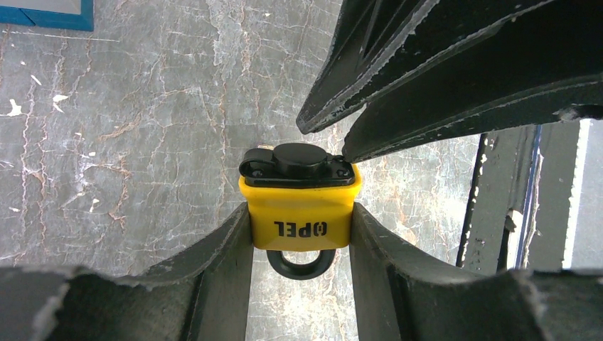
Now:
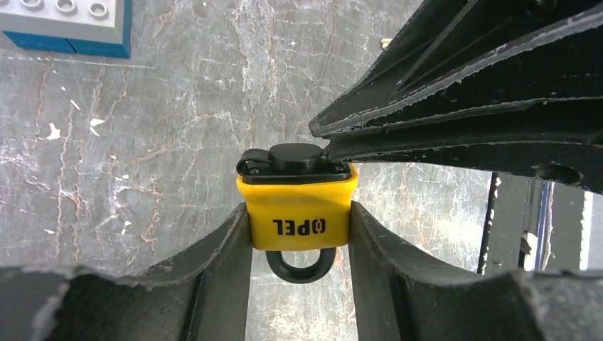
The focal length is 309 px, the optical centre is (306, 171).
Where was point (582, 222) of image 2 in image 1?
[570, 199]
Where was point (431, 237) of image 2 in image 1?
[412, 215]
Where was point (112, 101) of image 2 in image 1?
[76, 76]
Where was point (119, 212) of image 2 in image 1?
[86, 189]
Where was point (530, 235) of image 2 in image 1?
[515, 213]
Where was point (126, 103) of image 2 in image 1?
[91, 78]
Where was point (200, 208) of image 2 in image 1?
[171, 185]
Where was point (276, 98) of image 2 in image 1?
[249, 72]
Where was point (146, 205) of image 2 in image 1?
[115, 183]
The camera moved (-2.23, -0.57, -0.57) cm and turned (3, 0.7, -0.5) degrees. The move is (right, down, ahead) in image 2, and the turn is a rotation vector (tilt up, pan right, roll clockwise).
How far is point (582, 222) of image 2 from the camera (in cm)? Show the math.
Same point in image 1: (570, 199)
Lens distortion: small
Without the rotation = (570, 199) rotated by (-3, -0.7, 0.5) degrees = (565, 217)
Shift in x = 565 - 582 = -17 px
Pixels from centre = 565 - 306 = 259 px
Depth = (focal length × move right - pixels from centre × move ahead) / shift = (309 × (-2.23) - 259 × (-0.57)) / (-17) = (-689.07 - (-147.63)) / (-17) = -541.44 / (-17) = 31.8 cm
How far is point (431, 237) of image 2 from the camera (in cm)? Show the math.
Same point in image 1: (412, 215)
Lens distortion: small
Without the rotation = (412, 215) rotated by (-3, -0.7, 0.5) degrees = (408, 232)
Shift in x = 408 - 431 = -23 px
Pixels from centre = 408 - 306 = 102 px
Depth = (focal length × move right - pixels from centre × move ahead) / shift = (309 × (-2.23) - 102 × (-0.57)) / (-23) = (-689.07 - (-58.14)) / (-23) = -630.93 / (-23) = 27.4 cm
